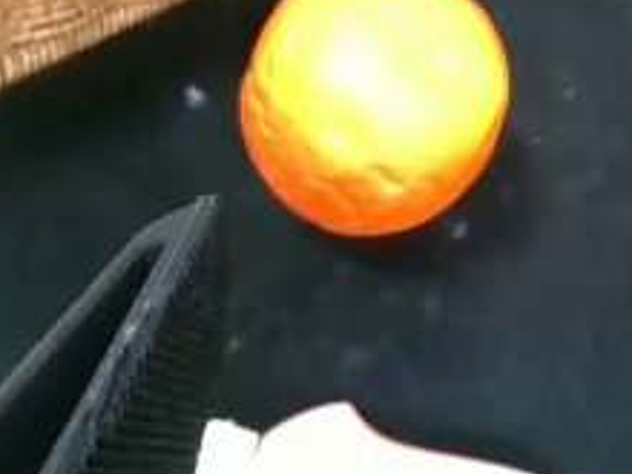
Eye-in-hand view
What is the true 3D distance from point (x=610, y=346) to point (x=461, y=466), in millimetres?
76 millimetres
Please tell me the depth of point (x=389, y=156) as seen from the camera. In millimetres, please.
235 millimetres
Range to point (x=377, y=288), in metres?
0.284 metres
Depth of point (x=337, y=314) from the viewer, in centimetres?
27.9 centimetres
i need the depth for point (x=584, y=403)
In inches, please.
11.0 inches
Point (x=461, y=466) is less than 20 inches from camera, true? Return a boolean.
true
